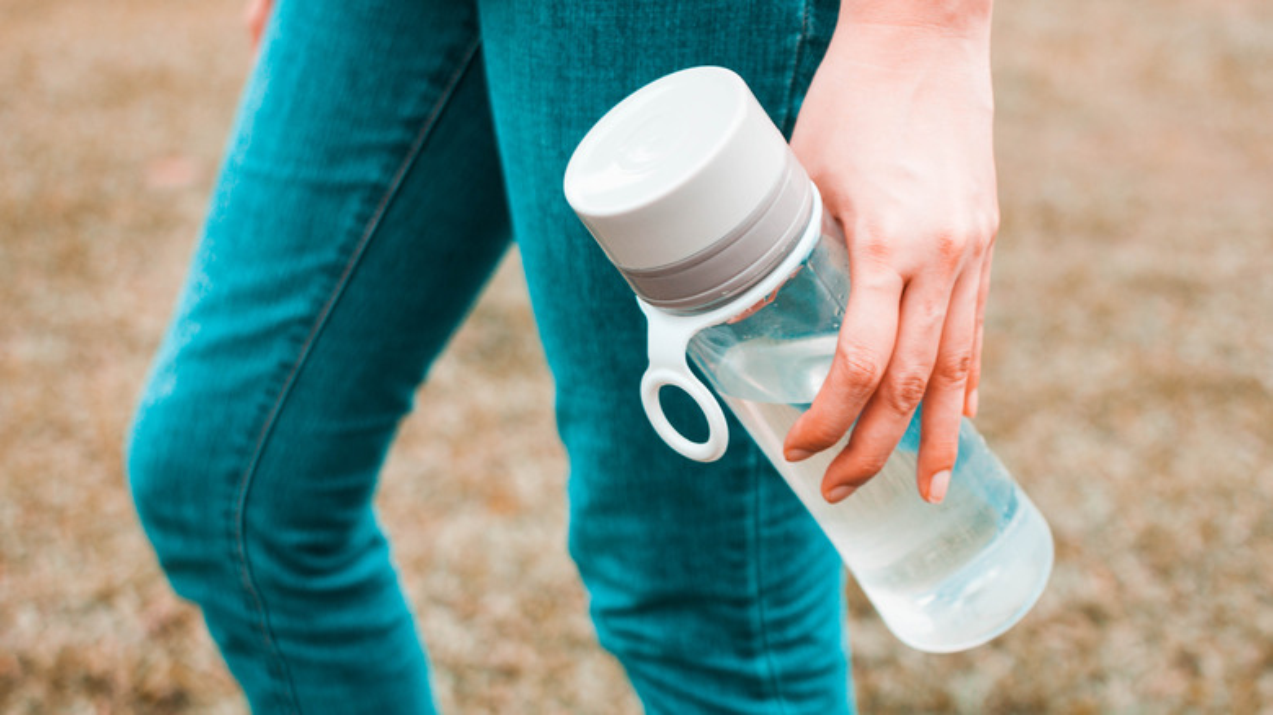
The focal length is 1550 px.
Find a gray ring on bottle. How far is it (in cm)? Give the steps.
Location: (731, 252)
Edges: (655, 306), (811, 196)
Apparent size = √((811 - 655)² + (306 - 196)²) = 191 px
Real size ≈ 6.4 cm
Distance from the camera = focal length · real size / apparent size = 1550 · 6.4 / 191 = 51.9 cm
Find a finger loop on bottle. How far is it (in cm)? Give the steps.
Location: (699, 399)
Edges: (650, 366), (718, 457)
Apparent size = √((718 - 650)² + (457 - 366)²) = 114 px
Real size ≈ 4.0 cm
Distance from the camera = focal length · real size / apparent size = 1550 · 4.0 / 114 = 54.4 cm
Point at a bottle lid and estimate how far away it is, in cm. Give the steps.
Location: (689, 188)
Edges: (630, 97), (754, 283)
Apparent size = √((754 - 630)² + (283 - 97)²) = 224 px
Real size ≈ 7.4 cm
Distance from the camera = focal length · real size / apparent size = 1550 · 7.4 / 224 = 51.2 cm
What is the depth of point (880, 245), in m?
0.504
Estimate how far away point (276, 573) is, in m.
0.667
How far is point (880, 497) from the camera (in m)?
0.649
